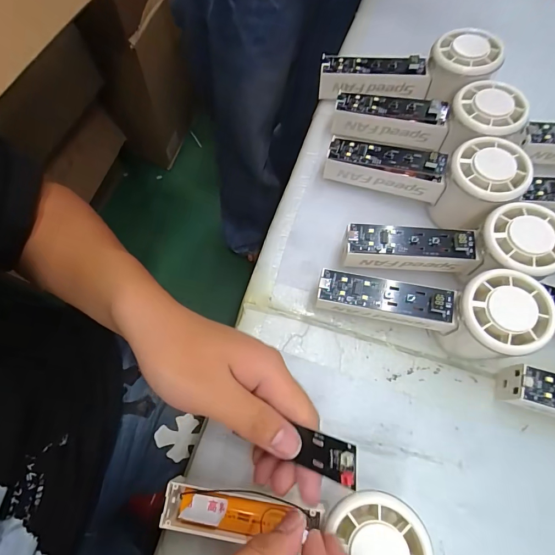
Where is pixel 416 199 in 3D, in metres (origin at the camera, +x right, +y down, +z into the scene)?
(0.120, -0.067, 0.323)

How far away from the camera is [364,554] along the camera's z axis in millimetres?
183

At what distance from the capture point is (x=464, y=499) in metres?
0.253

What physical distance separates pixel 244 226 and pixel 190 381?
2.737ft

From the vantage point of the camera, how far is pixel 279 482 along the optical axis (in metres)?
0.199

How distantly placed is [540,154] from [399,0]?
226mm

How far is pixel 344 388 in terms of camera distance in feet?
0.884

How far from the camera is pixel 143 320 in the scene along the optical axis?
209mm

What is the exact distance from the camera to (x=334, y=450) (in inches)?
7.04

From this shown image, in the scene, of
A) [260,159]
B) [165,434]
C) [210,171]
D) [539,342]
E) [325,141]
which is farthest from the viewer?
[210,171]

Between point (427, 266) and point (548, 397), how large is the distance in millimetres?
119

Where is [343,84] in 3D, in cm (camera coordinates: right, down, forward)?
(6.1, -18.2, 34.9)

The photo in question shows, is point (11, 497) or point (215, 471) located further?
point (11, 497)

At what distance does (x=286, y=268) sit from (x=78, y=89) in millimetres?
701

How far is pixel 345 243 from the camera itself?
0.931 ft

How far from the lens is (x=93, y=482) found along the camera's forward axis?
367 millimetres

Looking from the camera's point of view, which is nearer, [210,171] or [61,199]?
[61,199]

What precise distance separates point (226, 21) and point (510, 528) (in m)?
0.580

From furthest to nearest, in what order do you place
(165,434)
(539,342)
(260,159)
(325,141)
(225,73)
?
1. (260,159)
2. (225,73)
3. (165,434)
4. (325,141)
5. (539,342)

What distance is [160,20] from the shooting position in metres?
0.843

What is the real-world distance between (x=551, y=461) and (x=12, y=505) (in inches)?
17.85

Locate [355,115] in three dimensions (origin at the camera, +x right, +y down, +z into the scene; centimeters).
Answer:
(6.8, -14.4, 32.9)

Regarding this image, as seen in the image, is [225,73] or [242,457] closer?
[242,457]
